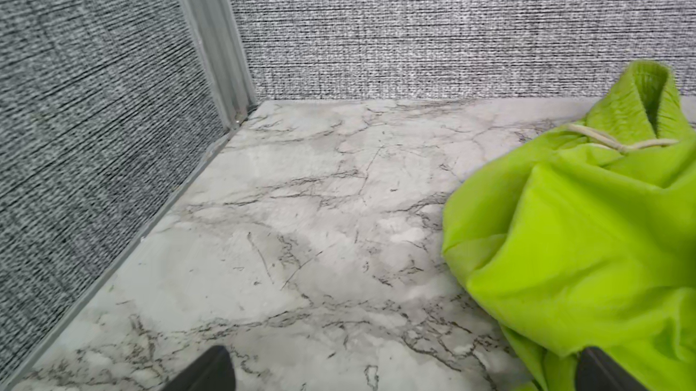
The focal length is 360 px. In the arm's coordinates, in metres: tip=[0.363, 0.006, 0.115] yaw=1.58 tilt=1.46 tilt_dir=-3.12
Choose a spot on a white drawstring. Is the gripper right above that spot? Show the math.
White drawstring: pixel (579, 129)
Spot straight below the gripper: below the picture
Error right in the picture: about 0.152 m
Error up in the picture: about 0.216 m
Picture right, in the arm's axes = (cos(yaw), sin(yaw)) = (cos(1.58), sin(1.58)) = (-0.009, 1.000)
Picture up, in the arm's axes = (-sin(yaw), cos(yaw)) = (-1.000, -0.009)
Move = error right * picture right + error up * picture up = 0.152 * (-0.009, 1.000) + 0.216 * (-1.000, -0.009) = (-0.217, 0.150) m
Target = tip + move = (0.363, 0.006) + (-0.217, 0.150) = (0.146, 0.156) m
Distance to move = sqrt((-0.217)^2 + 0.150^2) = 0.264 m
Lined up (within 0.02 m)? 0.264 >= 0.02, so no
